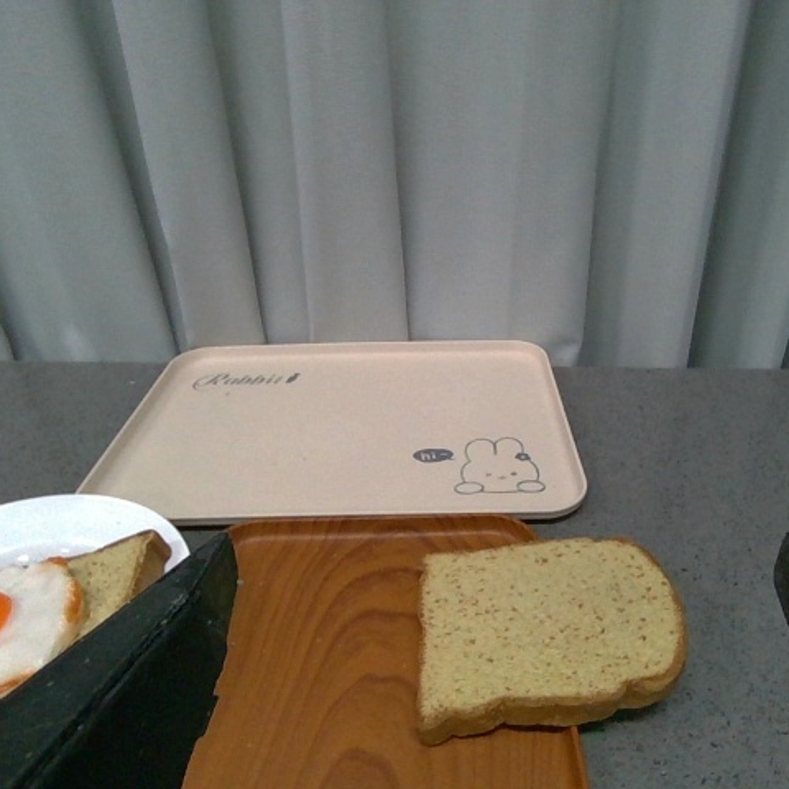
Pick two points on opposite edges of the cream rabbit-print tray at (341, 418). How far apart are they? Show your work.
Physical size ≈ 37.6 cm
Edges: (116, 437), (570, 428)
Size in pixels = √((570 - 116)² + (437 - 428)²) = 454 px
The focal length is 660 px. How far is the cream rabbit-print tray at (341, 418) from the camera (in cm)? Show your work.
Distance from the camera = focal length × physical size / size in pixels = 660 × 37.6 / 454 = 54.7 cm
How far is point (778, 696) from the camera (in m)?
0.344
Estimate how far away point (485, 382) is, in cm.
62.4
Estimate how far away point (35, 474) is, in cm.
51.9
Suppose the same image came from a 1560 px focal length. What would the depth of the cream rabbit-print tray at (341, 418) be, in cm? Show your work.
Distance from the camera = focal length × physical size / size in pixels = 1560 × 37.6 / 454 = 129.2 cm
